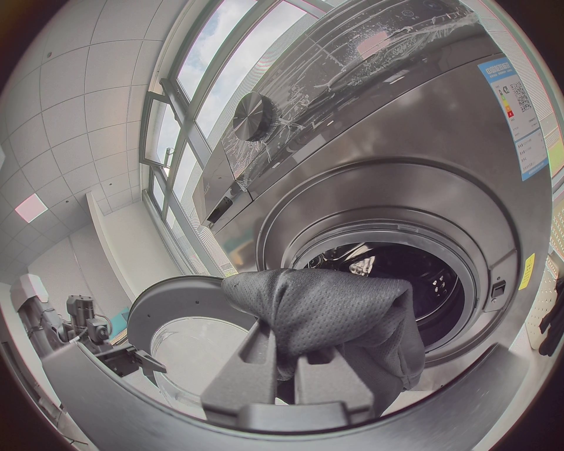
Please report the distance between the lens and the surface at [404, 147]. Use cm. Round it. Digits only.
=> 10
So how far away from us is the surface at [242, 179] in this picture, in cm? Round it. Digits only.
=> 21
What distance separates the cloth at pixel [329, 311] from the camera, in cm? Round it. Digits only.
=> 6
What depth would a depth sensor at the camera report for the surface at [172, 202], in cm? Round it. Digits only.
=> 231
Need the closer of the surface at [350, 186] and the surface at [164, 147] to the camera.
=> surface at [350, 186]
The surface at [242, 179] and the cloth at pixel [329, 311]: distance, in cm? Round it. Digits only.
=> 20
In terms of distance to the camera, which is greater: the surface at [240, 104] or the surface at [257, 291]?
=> surface at [240, 104]
